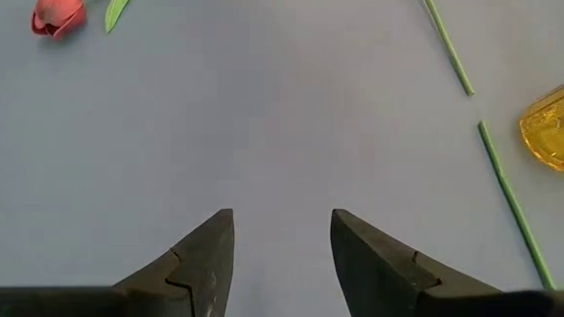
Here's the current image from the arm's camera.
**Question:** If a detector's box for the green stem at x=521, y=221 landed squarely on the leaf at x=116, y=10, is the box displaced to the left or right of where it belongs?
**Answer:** left

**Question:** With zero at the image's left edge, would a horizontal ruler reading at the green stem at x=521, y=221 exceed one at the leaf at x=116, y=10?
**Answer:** yes

